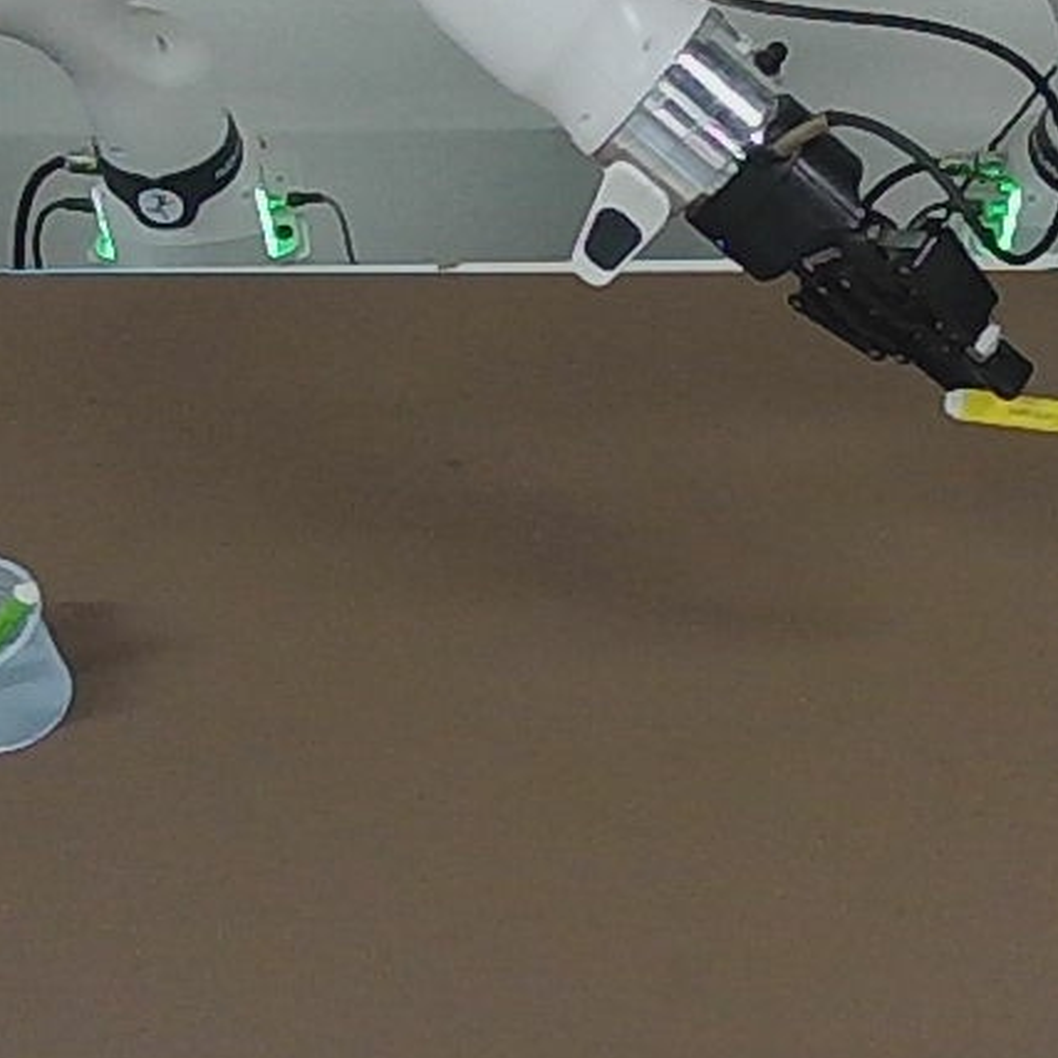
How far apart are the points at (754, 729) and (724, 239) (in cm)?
39.4
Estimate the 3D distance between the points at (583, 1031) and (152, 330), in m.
0.658
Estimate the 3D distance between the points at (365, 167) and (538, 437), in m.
0.941
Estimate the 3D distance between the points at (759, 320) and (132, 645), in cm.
53.6
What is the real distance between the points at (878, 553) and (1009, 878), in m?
0.253
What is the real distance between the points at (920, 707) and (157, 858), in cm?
49.8
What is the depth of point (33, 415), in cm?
114.2
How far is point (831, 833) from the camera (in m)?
0.960
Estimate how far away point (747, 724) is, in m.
1.000
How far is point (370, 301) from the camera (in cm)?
122.2
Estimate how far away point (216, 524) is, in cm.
108.8
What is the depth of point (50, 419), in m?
1.140
